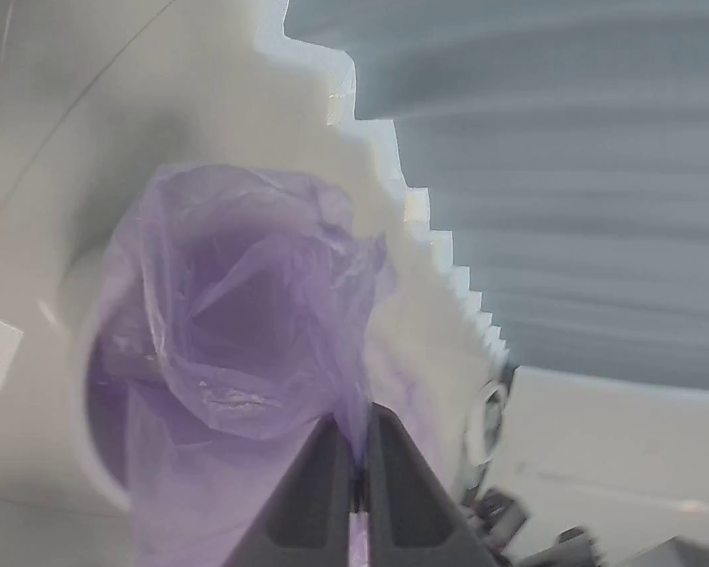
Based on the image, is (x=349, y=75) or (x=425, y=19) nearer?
(x=425, y=19)

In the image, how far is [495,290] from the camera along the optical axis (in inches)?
45.51

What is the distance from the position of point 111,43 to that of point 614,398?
232.6 cm

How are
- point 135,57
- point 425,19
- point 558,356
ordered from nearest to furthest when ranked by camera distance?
point 135,57 < point 425,19 < point 558,356

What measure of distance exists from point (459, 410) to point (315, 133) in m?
1.302

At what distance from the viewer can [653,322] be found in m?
0.900

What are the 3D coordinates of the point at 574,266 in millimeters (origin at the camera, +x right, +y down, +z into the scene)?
(577, -30, 820)

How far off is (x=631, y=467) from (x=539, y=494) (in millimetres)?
513

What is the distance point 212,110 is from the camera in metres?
0.409

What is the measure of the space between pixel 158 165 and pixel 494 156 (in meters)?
0.576

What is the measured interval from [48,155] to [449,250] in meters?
1.027

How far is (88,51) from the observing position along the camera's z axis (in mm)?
266

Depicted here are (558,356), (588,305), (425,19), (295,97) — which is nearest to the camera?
(425,19)

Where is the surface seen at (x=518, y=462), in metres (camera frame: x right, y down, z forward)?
(0.909, 1.024, 1.754)

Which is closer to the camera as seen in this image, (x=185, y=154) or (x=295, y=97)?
(x=185, y=154)

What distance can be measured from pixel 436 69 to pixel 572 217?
0.436m

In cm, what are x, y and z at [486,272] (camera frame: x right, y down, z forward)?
(41.9, -3.0, 106.7)

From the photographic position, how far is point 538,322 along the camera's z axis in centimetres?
124.6

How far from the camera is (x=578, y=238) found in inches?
27.96

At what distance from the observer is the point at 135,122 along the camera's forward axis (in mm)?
331

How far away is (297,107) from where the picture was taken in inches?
20.68

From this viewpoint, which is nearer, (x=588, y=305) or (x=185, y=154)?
(x=185, y=154)

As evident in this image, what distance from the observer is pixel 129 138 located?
13.06 inches
